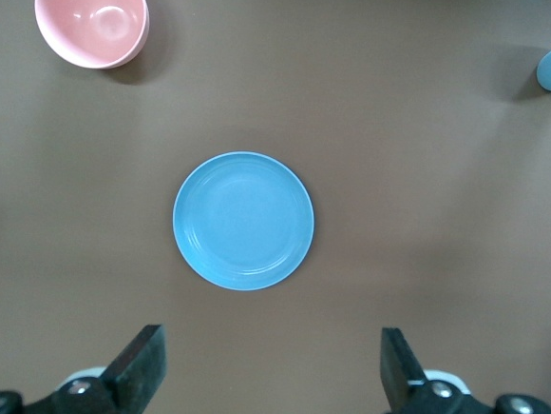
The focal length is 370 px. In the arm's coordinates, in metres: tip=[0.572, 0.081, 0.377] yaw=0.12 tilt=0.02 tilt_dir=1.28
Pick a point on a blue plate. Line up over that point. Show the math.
Blue plate: at (244, 222)
Where the gripper would land: (289, 217)
Offset right in the image ≈ -0.066 m
Offset up in the image ≈ -0.007 m
Image right, in the arm's axes = (cos(yaw), sin(yaw)) = (cos(0.12), sin(0.12)) = (0.993, 0.120)
Image up, in the arm's axes = (-sin(yaw), cos(yaw)) = (-0.120, 0.993)
Move = offset right * image right + offset up * image up = -0.066 * (0.993, 0.120) + (-0.007) * (-0.120, 0.993) = (-0.065, -0.015) m
New position = tip + move = (0.572, 0.081) + (-0.065, -0.015) = (0.507, 0.066) m
Distance to move = sqrt((-0.065)^2 + (-0.015)^2) = 0.067 m
Lined up already (within 0.02 m)? 0.067 >= 0.02, so no
